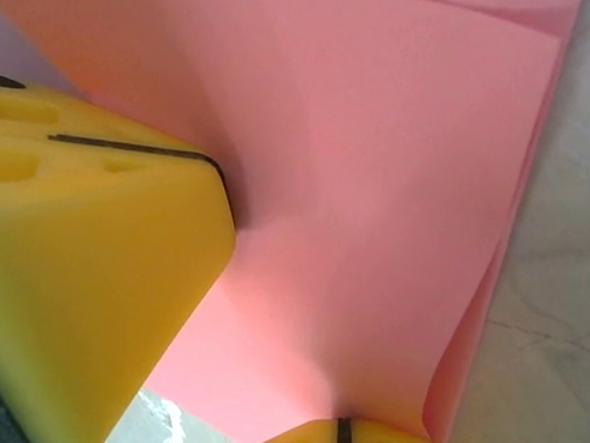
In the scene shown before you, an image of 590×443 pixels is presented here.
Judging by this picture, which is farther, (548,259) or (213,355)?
(213,355)

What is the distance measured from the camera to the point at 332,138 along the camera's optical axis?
0.069 m

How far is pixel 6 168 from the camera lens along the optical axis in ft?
0.214

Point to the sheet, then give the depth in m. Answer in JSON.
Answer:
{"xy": [385, 163], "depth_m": 0.066}

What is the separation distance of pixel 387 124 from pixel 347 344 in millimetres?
35

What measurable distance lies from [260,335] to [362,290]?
0.98 inches

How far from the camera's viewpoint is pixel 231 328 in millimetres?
97

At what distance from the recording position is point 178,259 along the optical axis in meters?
0.072

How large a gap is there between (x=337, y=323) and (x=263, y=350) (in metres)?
0.019

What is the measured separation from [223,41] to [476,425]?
6.4 centimetres

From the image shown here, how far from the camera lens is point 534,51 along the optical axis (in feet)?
0.170

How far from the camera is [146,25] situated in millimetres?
79

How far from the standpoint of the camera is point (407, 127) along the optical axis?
0.205ft

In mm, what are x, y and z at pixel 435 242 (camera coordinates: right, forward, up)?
(18, 67, -3)

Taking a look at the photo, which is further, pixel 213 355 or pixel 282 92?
pixel 213 355

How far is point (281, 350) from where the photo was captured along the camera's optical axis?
91 millimetres

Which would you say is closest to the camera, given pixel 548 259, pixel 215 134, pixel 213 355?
pixel 548 259

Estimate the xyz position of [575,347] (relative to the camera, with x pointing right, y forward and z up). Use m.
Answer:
(0.034, 0.062, -0.015)
